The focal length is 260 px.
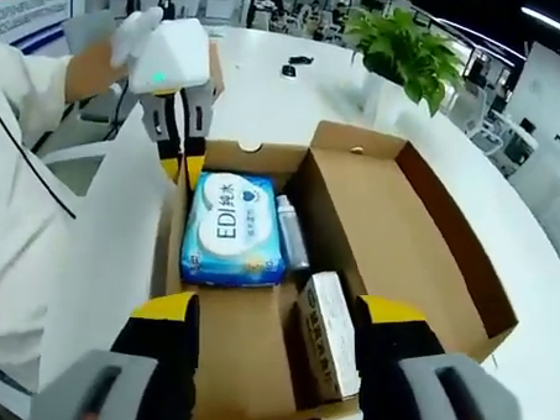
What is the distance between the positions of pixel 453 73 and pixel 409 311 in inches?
27.00

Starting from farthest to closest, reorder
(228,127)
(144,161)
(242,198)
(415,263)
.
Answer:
(228,127) → (144,161) → (242,198) → (415,263)

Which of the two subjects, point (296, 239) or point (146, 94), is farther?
point (296, 239)

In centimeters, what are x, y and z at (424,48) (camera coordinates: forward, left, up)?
(49.1, -37.6, 39.4)

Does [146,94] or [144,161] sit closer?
[146,94]

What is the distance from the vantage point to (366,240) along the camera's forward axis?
24.0cm

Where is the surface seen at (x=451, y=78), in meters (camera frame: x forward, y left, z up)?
(0.502, -0.453, 0.323)

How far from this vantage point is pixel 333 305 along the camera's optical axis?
0.213 m

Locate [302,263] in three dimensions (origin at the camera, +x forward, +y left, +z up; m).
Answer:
(0.274, -0.024, -0.058)

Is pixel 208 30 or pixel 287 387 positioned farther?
pixel 208 30

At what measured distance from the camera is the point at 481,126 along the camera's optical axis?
2.028m

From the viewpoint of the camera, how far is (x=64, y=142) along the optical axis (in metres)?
1.130

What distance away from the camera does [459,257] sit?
0.823 ft

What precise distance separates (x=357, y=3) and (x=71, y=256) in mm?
5724

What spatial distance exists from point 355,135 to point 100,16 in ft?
4.944

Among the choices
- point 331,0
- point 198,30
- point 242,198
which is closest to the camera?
point 198,30

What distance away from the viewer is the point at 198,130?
25.4cm

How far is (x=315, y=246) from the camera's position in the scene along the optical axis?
288 mm

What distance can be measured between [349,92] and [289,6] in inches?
193.39

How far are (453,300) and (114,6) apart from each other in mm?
2877

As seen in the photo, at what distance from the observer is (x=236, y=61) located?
2.657 ft

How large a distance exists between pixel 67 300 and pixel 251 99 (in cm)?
57.0

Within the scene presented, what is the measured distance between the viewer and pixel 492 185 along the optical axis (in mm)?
617
